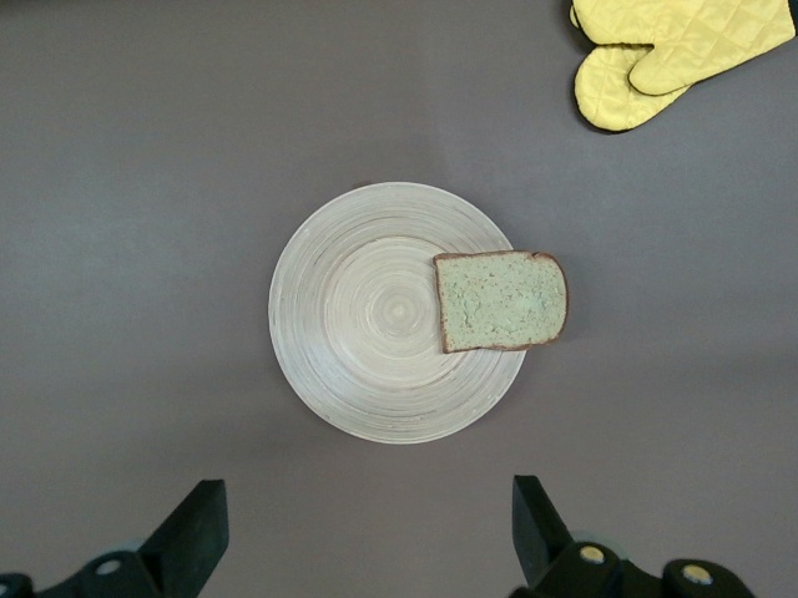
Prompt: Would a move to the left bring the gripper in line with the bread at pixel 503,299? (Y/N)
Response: N

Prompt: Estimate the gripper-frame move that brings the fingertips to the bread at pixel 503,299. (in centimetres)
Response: right by 11.9 centimetres / up by 3.5 centimetres / forward by 37.0 centimetres

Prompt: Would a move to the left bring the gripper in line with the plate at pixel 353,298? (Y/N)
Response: Y

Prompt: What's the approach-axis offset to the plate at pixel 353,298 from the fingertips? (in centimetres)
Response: 42.1 centimetres

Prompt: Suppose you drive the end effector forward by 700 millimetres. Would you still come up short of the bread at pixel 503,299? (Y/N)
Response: N

